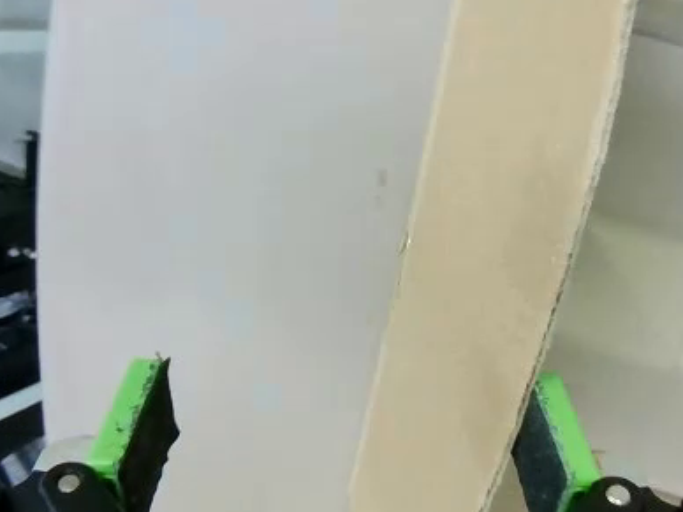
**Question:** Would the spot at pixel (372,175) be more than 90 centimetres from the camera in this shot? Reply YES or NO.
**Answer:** NO

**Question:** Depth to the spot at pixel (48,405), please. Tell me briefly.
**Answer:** I'd estimate 58.8 centimetres.

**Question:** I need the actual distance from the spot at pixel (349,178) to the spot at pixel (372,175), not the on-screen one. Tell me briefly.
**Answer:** Somewhere around 1.5 centimetres.

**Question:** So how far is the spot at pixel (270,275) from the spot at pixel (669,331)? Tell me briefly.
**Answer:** That's roughly 24.8 centimetres.

